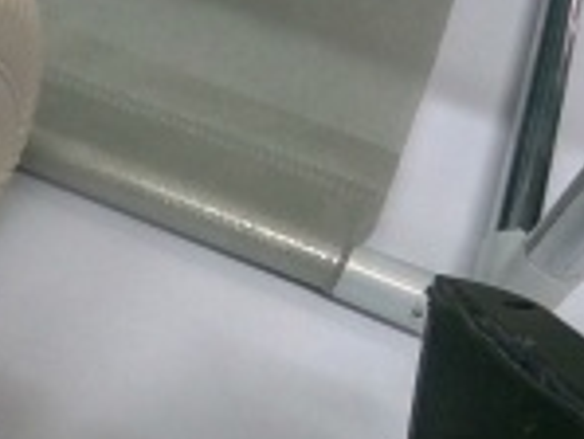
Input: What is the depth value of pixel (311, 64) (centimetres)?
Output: 21.0
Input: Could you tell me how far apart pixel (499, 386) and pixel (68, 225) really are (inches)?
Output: 3.9
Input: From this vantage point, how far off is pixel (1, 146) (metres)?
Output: 0.142
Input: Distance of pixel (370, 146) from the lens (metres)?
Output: 0.196
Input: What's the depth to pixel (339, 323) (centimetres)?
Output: 16.5
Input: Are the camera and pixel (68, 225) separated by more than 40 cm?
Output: no
